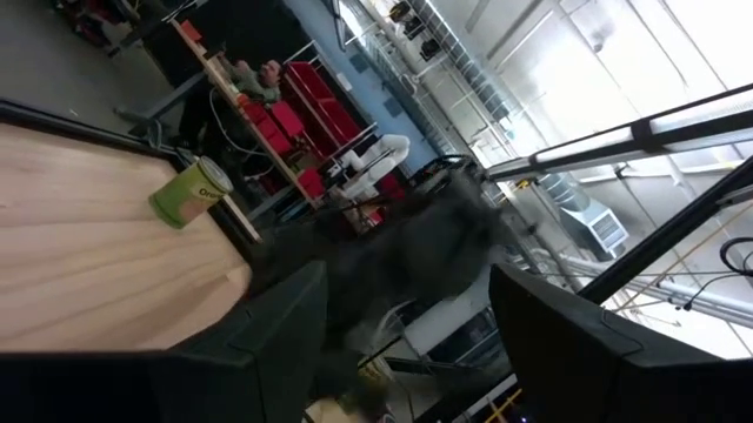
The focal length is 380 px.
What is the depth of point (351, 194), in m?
2.91
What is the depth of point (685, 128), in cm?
151.0
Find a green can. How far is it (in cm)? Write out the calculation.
Position in the image: (197, 188)
Opposite edges: (176, 175), (204, 211)
Apparent span = sqrt((204 - 176)^2 + (211 - 175)^2) = 46 px
Actual span ≈ 6.5 cm
Depth = focal length * actual span / apparent span = 380 * 6.5 / 46 = 53.7 cm
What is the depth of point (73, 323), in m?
0.31
